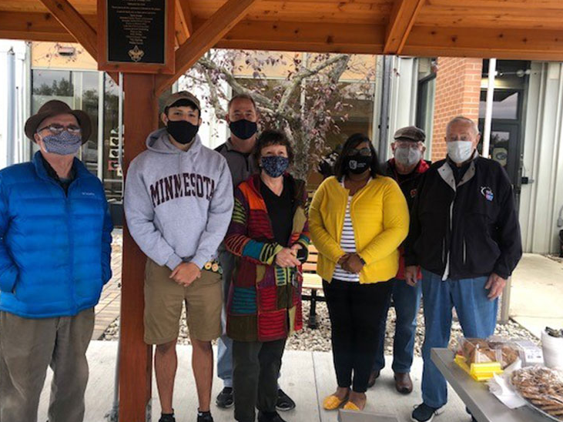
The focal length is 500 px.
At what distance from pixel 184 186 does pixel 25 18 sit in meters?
2.56

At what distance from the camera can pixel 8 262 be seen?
8.20ft

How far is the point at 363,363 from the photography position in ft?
10.8

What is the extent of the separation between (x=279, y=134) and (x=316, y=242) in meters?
0.77

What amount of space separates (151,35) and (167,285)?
1.43 metres

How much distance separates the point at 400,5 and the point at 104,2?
2.04 m

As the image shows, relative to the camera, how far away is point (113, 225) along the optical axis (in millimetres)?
2955

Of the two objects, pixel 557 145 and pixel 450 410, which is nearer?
pixel 450 410

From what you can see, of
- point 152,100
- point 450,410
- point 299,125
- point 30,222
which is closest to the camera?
point 30,222

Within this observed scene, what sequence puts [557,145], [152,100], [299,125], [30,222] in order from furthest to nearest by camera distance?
[557,145]
[299,125]
[152,100]
[30,222]

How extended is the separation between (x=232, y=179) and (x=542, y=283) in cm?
616

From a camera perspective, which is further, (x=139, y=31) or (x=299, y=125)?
(x=299, y=125)

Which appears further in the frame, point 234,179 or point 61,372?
point 234,179

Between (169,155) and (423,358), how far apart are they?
2.16 m

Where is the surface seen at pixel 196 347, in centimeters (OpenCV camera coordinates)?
(-52, 82, 302)

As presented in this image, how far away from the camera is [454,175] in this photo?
322 centimetres

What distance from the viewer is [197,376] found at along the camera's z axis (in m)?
3.04

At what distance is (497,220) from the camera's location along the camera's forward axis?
10.3 feet

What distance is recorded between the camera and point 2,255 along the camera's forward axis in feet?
8.19

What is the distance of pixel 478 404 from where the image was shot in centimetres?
166

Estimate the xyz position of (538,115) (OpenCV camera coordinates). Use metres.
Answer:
(4.77, -1.78, 9.29)

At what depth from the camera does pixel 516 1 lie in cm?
364

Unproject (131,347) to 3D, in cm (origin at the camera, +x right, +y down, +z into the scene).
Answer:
(-92, 83, 305)
